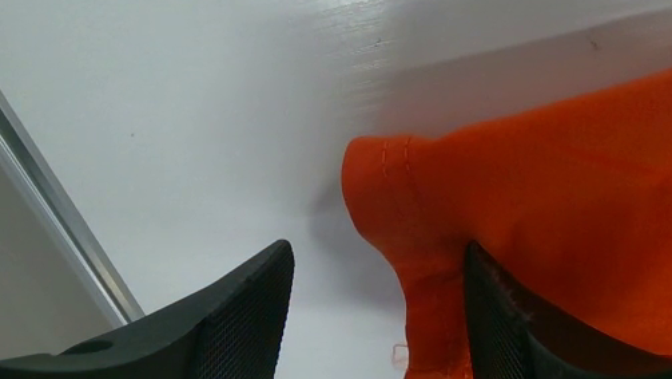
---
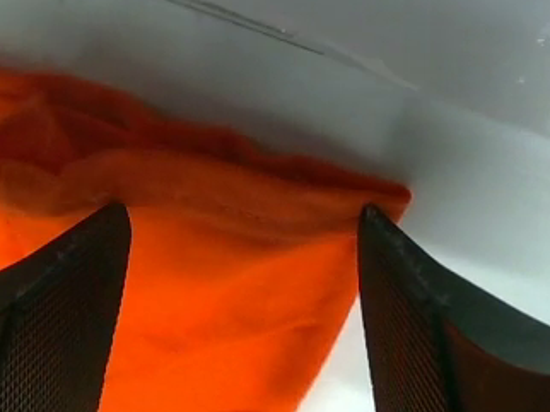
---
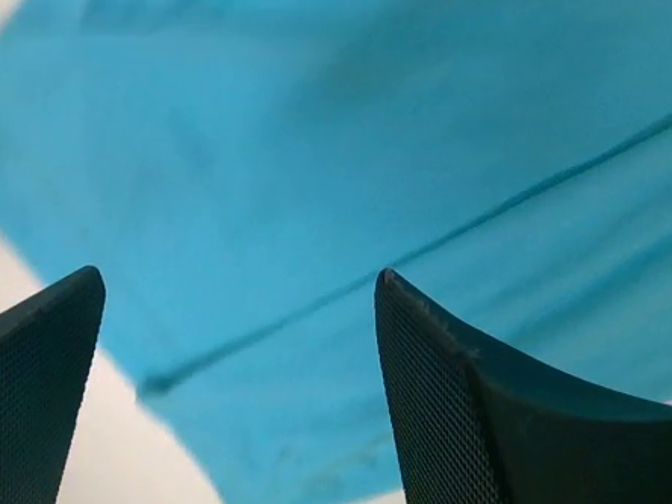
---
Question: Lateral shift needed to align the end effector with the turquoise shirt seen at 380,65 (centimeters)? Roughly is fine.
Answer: 5 cm to the right

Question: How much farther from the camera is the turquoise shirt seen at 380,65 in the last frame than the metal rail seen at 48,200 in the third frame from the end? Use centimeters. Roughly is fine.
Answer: 4 cm

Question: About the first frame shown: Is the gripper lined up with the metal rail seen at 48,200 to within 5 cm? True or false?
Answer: False

